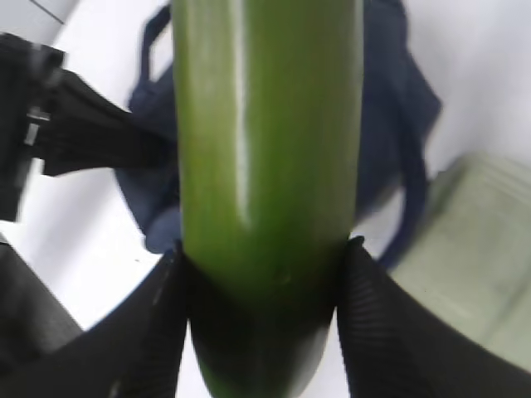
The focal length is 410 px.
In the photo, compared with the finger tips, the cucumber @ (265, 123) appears higher.
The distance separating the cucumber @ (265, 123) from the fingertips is 5.0 centimetres.
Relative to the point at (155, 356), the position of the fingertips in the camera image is higher.
